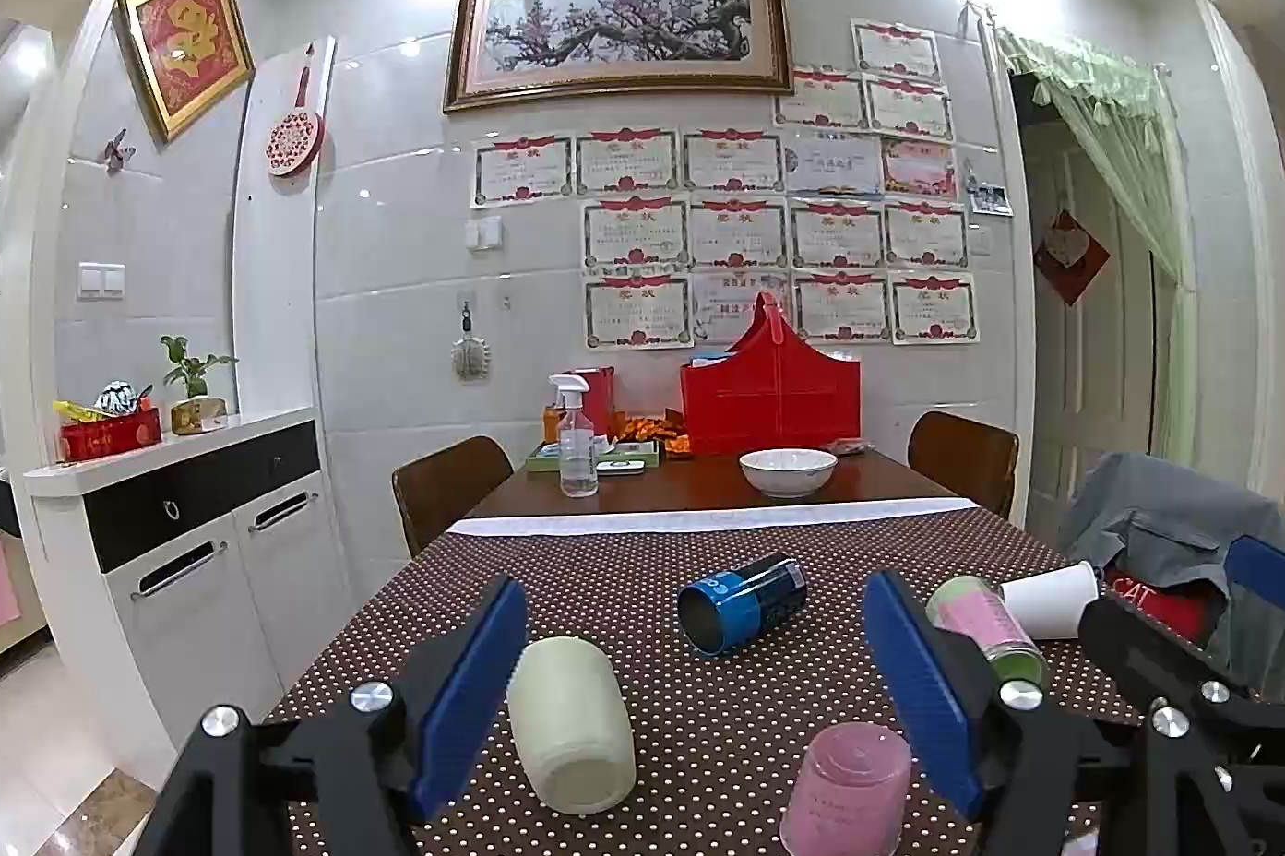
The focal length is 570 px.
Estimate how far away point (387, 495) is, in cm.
149.6
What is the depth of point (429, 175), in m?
1.360
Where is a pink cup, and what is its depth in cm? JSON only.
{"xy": [843, 814], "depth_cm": 22.8}
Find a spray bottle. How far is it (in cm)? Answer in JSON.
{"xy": [577, 435], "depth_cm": 101.1}
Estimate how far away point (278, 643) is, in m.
1.114
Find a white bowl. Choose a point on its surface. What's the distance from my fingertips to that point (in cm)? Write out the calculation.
Where the fingertips would meet: pixel (689, 583), depth ≈ 13.1 cm
White bowl: pixel (781, 472), depth ≈ 93.3 cm
Ahead = object depth − fingertip depth = 93.3 − 13.1 = 80.2 cm
Right of the fingertips ≈ 15.1 cm
Down from the fingertips ≈ 2.8 cm
Straight-line distance = √(ahead² + right² + down²) = √(80.2² + 15.1² + 2.8²) = 81.7 cm
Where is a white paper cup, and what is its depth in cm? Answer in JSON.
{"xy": [566, 710], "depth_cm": 29.7}
